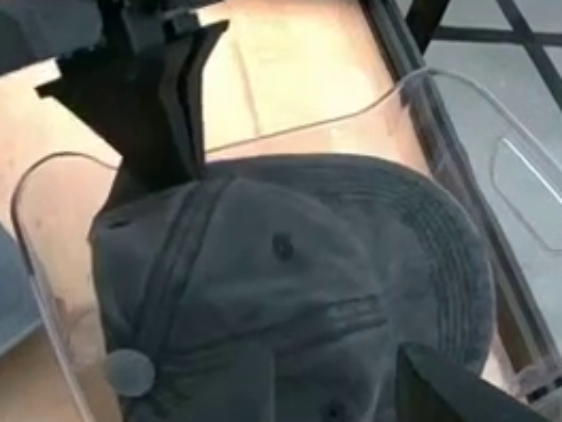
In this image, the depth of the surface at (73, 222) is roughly 390 millimeters.
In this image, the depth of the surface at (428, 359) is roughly 96 millimeters.
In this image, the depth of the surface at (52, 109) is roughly 444 millimeters.
